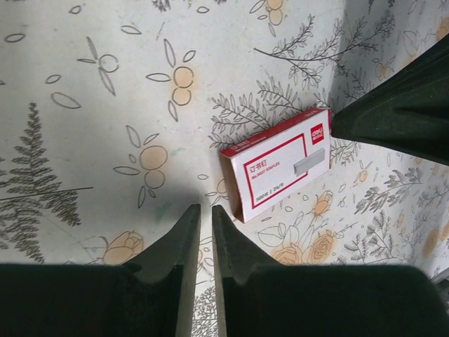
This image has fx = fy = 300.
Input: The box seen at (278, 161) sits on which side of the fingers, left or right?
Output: right
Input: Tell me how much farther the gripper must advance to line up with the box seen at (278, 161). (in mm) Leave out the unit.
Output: 24
